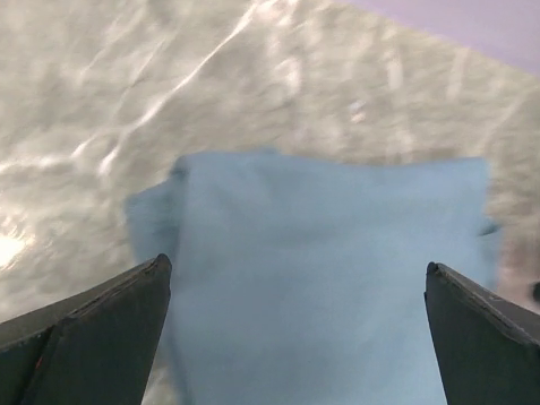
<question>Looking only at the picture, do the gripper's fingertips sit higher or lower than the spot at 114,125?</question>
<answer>lower</answer>
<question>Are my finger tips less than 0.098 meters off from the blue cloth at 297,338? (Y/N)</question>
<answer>N</answer>
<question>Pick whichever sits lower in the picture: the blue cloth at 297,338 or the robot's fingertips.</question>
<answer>the blue cloth at 297,338</answer>
